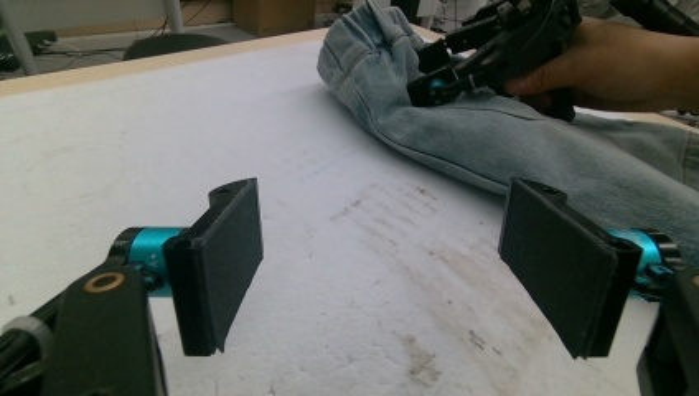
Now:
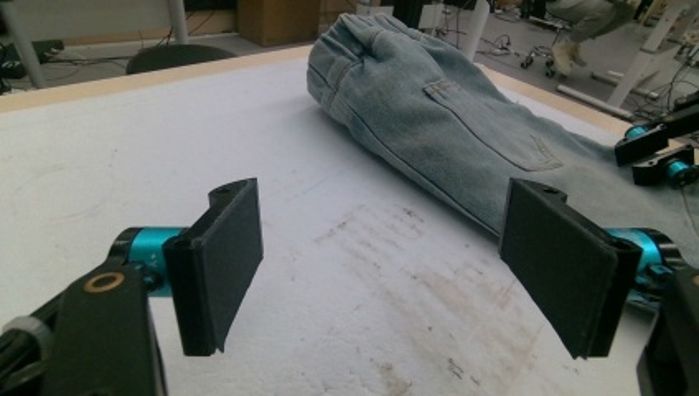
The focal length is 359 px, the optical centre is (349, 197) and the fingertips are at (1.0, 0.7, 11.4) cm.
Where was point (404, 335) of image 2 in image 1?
[424, 309]
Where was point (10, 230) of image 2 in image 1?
[24, 210]
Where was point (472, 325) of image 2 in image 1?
[491, 299]
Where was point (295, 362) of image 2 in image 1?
[318, 335]
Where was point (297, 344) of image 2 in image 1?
[319, 318]
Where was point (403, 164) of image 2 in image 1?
[409, 151]
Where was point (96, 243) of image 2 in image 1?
[111, 222]
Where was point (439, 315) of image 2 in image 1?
[458, 290]
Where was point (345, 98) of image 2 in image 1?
[355, 83]
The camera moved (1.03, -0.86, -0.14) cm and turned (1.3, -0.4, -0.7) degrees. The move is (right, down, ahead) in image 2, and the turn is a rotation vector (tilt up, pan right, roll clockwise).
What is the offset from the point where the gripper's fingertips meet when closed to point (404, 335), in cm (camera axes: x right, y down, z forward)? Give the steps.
Same point in image 1: (424, 309)
Lens distortion: small
Without the rotation = (424, 309) rotated by (-1.3, 0.4, 0.7) degrees = (426, 319)
Parallax in x = 426 - 404 = 22 px
Pixels from centre = 426 - 349 = 77 px
Depth = (focal length * move right - pixels from centre * move ahead) / parallax = (359 * 1.03 - 77 * (-0.14)) / 22 = (369.77 - (-10.78)) / 22 = 380.55 / 22 = 17.3 cm
Right of the camera = (x - centre x) * depth / focal length = (404 - 349) * 17.3 / 359 = 2.7 cm
Down from the camera = (y - centre y) * depth / focal length = (335 - 197) * 17.3 / 359 = 6.7 cm
From the fingertips = (right, down, depth) - fingertips = (2.7, 6.7, 17.3) - (1.0, 0.7, 11.4) = (1.7, 6.0, 5.9) cm
Between the fingers? no
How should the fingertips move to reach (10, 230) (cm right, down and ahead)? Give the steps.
Same point in image 1: (24, 210)
Lens distortion: small
Without the rotation = (24, 210) rotated by (-1.3, 0.4, 0.7) degrees = (28, 214)
Parallax in x = 28 - 10 = 18 px
Pixels from centre = 28 - 349 = -321 px
Depth = (focal length * move right - pixels from centre * move ahead) / parallax = (359 * 1.03 - (-321) * (-0.14)) / 18 = (369.77 - 44.94) / 18 = 324.83 / 18 = 18.0 cm
Right of the camera ~ -17.2 cm
Down from the camera ~ 1.7 cm
From the fingertips = (right, down, depth) - fingertips = (-17.2, 1.7, 18.0) - (1.0, 0.7, 11.4) = (-18.2, 1.0, 6.6) cm
Between the fingers? no
